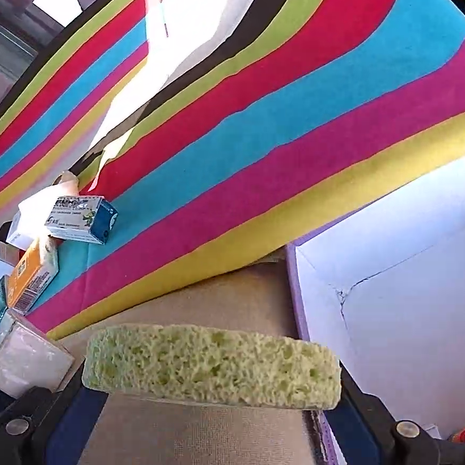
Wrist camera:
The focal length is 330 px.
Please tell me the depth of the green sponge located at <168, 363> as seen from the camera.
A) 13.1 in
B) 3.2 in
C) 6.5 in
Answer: B
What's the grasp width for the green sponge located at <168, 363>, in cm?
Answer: 1.9 cm.
